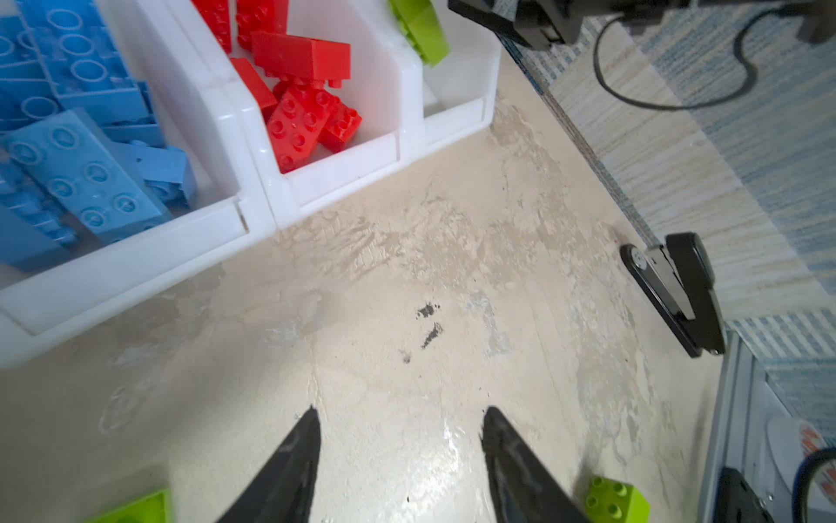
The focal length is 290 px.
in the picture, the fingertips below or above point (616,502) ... Above.
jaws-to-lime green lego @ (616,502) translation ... Right 6.5 inches, down 6.7 inches, forward 2.2 inches.
